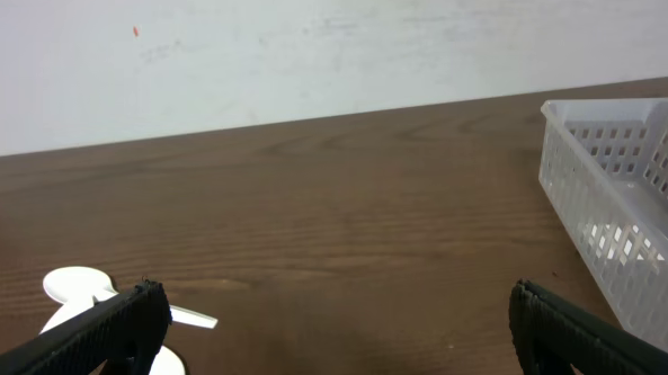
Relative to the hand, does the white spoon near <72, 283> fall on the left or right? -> left
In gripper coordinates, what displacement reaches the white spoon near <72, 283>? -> left 22.8 cm / down 15.3 cm / forward 17.0 cm
